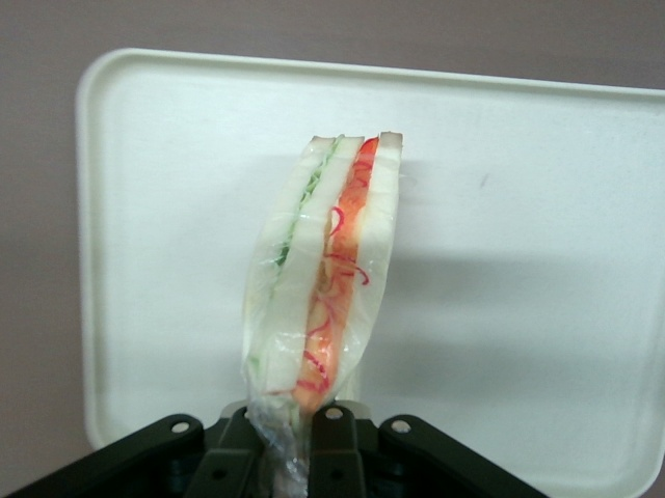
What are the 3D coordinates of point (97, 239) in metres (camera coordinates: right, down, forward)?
(-0.151, -0.010, 0.253)

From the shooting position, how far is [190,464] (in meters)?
0.106

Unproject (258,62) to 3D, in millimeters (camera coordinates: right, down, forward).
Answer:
(-45, -112, 233)

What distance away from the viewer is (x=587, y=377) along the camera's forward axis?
26.4 centimetres

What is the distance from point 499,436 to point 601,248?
0.140m

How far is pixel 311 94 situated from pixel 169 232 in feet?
0.398

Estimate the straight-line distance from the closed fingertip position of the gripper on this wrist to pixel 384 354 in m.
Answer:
0.110

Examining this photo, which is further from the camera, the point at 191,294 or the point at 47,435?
the point at 47,435

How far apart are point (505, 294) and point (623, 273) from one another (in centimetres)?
7.5

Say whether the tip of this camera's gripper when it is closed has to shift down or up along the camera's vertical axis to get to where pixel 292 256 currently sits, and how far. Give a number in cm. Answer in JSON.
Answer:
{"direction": "up", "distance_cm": 5.2}

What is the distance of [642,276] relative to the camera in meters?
0.253

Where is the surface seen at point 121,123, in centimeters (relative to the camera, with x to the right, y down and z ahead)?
(-12.9, -7.8, 24.1)

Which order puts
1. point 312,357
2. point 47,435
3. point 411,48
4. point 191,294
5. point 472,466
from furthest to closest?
point 47,435, point 191,294, point 411,48, point 312,357, point 472,466

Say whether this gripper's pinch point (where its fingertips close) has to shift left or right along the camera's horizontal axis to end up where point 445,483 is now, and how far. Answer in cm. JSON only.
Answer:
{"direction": "right", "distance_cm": 3.7}

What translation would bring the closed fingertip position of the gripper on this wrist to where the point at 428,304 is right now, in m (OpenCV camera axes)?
(0.072, -0.020, 0.094)

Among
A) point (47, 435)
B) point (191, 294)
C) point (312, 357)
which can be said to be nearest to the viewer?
point (312, 357)

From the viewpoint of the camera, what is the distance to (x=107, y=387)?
0.883 ft

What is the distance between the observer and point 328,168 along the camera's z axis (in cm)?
15.0

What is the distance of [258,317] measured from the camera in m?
0.125

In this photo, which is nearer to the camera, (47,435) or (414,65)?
(414,65)

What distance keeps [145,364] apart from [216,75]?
0.190 metres

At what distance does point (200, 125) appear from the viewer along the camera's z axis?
24.1 cm

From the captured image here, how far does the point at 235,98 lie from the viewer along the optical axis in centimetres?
23.8

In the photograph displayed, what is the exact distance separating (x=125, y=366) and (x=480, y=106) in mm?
280

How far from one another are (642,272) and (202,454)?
27.5 cm

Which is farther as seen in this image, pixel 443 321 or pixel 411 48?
pixel 443 321

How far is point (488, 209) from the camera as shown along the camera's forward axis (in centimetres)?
24.8
